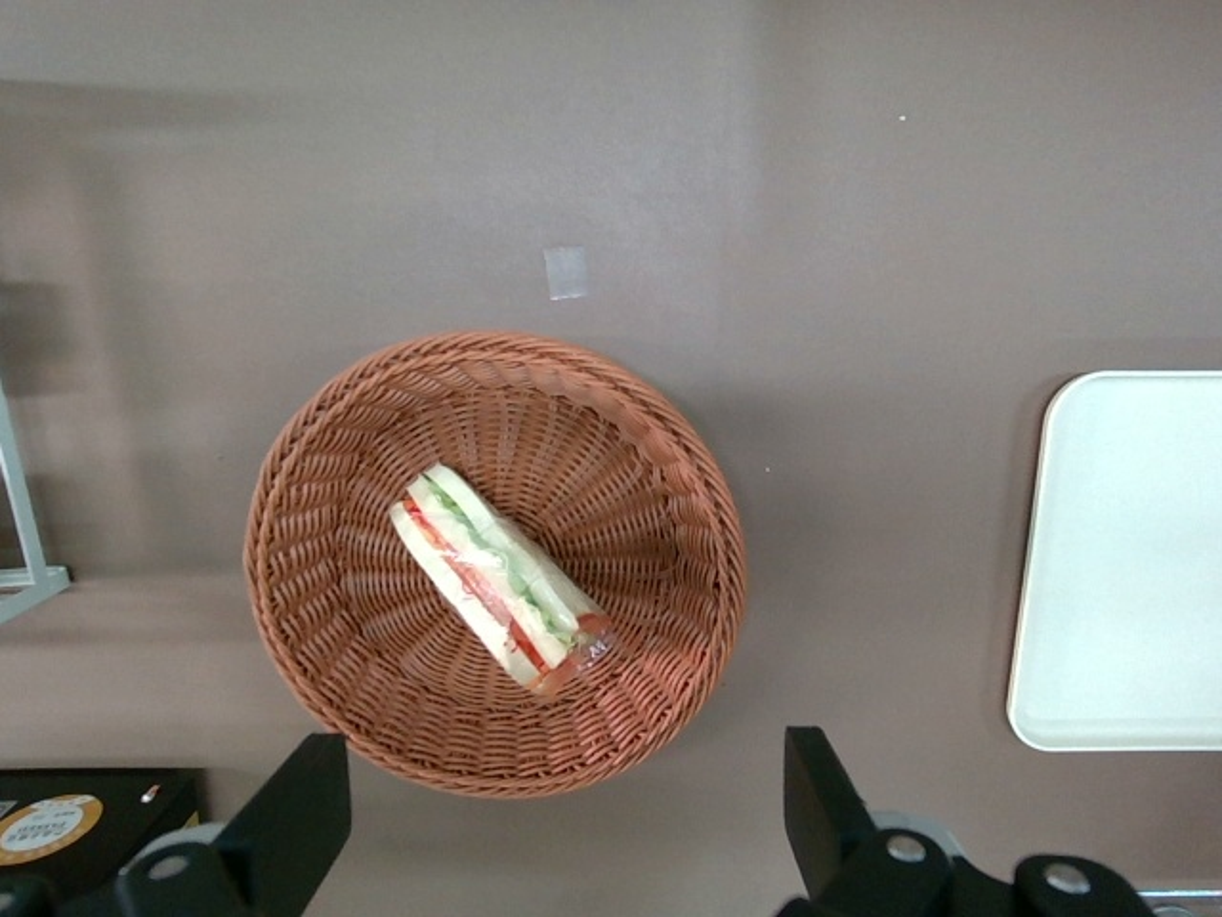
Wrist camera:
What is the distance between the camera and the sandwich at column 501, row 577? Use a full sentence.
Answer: Relative to the camera, the sandwich at column 501, row 577 sits at a depth of 39.6 cm.
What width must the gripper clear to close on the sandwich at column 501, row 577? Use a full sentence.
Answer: The real-world width of the sandwich at column 501, row 577 is close to 5.4 cm.
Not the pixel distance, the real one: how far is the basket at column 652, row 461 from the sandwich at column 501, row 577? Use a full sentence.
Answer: In the real scene, the basket at column 652, row 461 and the sandwich at column 501, row 577 are separated by 11.9 cm, point to point.
